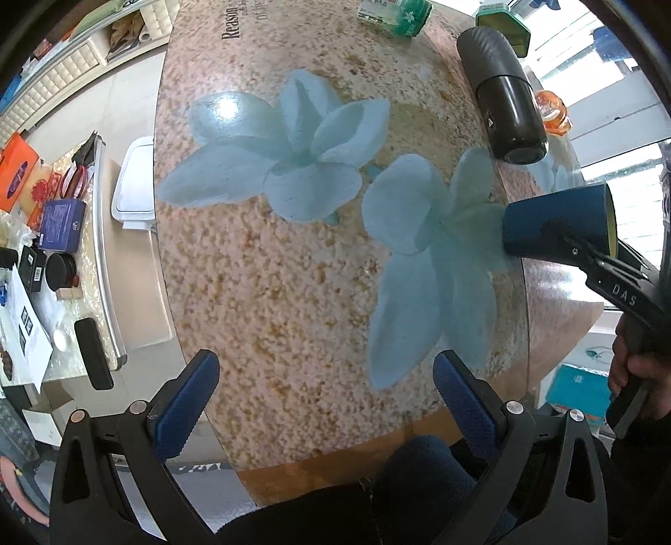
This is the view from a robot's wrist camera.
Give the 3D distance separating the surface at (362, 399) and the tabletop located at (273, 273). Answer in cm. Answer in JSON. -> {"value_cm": 11.8}
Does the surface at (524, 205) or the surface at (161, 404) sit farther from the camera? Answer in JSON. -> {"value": "surface at (524, 205)"}
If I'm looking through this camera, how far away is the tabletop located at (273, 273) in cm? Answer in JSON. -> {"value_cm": 17.3}
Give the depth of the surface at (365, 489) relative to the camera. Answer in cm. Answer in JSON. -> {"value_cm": 17.3}
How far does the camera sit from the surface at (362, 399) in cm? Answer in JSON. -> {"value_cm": 18.5}
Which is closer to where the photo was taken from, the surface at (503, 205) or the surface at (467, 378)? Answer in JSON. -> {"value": "surface at (467, 378)"}
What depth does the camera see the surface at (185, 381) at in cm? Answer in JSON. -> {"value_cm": 7.8}
